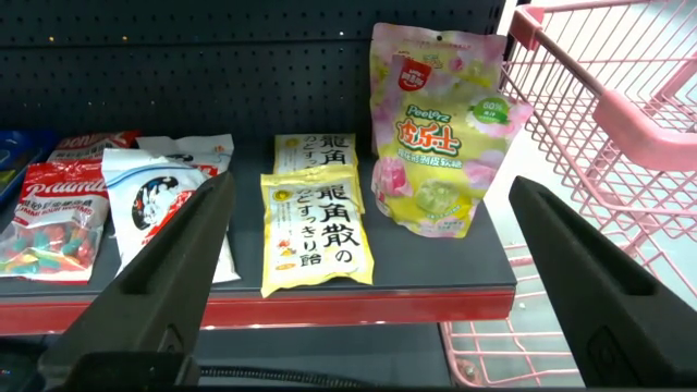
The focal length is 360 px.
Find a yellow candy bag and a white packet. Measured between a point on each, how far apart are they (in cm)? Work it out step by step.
Yellow candy bag: pixel (316, 240), depth ≈ 41.3 cm
White packet: pixel (154, 183), depth ≈ 41.9 cm
Gap in the image plane ≈ 20.1 cm
Depth gap = 41.9 - 41.3 = 0.6 cm
Total distance = sqrt(gap in the image plane^2 + depth gap^2) = sqrt(20.1^2 + 0.6^2) = 20.1 cm
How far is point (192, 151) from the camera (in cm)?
52.5
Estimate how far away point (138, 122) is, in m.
0.548
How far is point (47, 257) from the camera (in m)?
0.402
